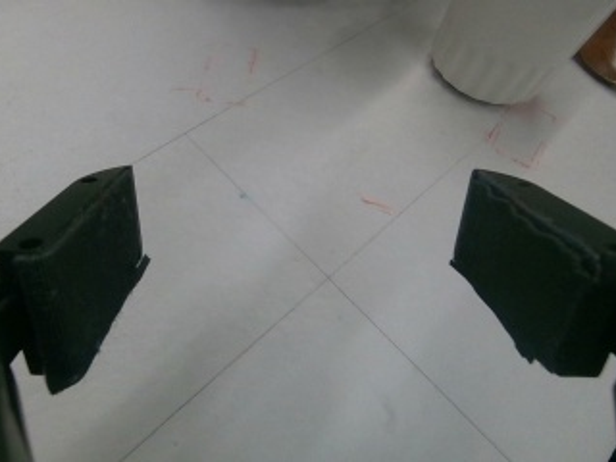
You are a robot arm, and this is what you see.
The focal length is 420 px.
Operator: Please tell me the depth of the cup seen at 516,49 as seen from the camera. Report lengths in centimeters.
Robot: approximately 19.2 centimeters
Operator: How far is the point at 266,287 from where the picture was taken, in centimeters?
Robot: approximately 15.7 centimeters
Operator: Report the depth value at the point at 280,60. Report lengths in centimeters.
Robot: approximately 21.9 centimeters
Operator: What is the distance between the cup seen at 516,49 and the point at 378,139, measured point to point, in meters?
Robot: approximately 0.070 meters
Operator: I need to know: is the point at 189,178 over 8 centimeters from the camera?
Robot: yes
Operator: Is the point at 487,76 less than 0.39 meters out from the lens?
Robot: yes
